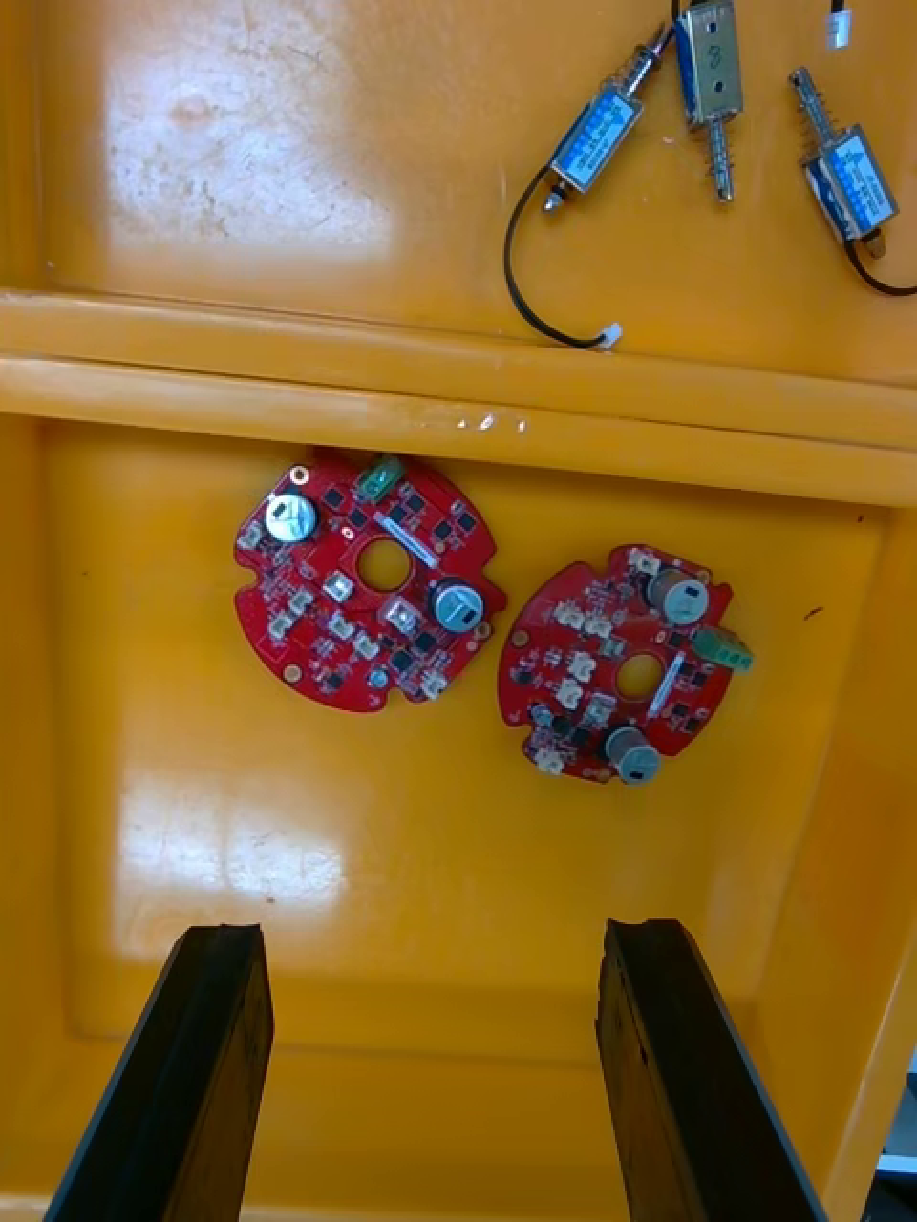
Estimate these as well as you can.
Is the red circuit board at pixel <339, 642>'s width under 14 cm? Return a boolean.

True

